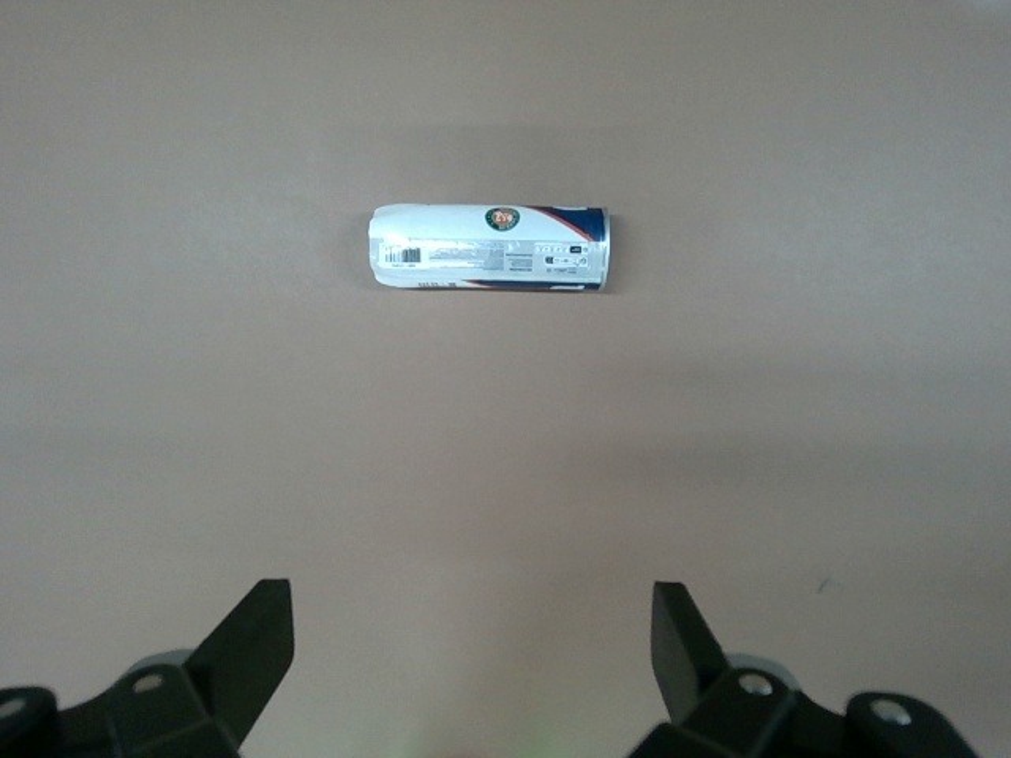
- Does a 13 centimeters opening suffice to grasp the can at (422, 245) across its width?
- Yes
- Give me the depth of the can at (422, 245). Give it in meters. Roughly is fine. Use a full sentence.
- The estimated depth of the can at (422, 245) from the camera is 0.53 meters.
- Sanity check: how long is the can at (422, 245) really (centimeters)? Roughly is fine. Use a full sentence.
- From one end to the other, the can at (422, 245) is roughly 21 centimeters.
